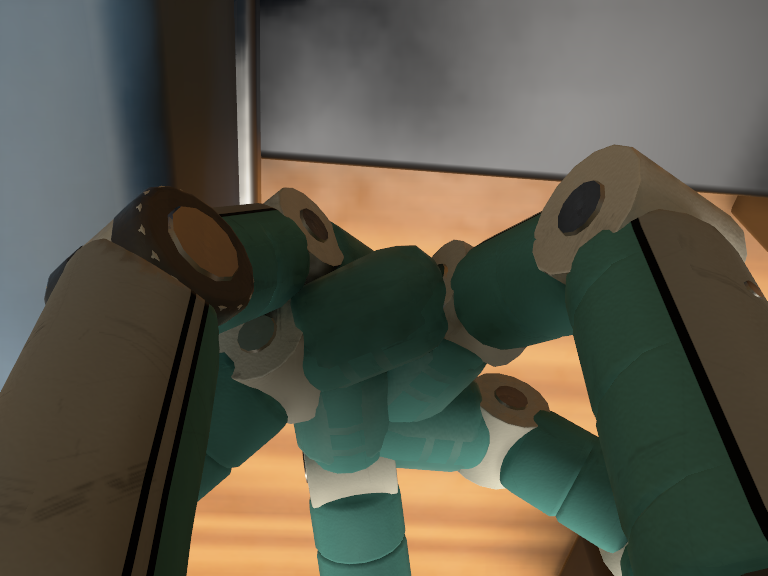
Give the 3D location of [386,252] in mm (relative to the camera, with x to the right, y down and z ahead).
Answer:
(0, -6, 104)

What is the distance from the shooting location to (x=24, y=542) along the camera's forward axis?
0.144 ft

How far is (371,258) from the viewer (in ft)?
0.341

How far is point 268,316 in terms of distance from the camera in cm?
10.4

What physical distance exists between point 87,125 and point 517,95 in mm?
124

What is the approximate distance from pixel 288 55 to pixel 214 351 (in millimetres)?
126

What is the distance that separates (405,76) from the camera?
180mm

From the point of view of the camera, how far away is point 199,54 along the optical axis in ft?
0.396

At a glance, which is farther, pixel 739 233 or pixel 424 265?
pixel 424 265

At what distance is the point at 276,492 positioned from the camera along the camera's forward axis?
331 millimetres

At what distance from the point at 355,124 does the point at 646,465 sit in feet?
0.496

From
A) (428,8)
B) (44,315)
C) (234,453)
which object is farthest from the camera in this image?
(428,8)

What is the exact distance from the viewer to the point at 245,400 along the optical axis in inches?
3.89

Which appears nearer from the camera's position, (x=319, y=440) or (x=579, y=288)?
(x=579, y=288)

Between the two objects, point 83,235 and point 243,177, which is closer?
point 83,235

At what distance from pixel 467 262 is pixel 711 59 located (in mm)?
127

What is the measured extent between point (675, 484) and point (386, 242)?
199mm

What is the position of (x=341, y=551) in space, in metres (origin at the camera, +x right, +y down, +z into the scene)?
(-0.008, 0.048, 0.121)

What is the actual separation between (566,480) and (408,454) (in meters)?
0.028

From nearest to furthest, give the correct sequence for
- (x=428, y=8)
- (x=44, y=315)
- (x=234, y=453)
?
(x=44, y=315), (x=234, y=453), (x=428, y=8)

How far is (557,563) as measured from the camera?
38.1 centimetres

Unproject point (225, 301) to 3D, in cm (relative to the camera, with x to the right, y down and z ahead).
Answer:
(-1.8, 0.2, 7.6)

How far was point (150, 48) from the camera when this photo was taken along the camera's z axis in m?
0.092
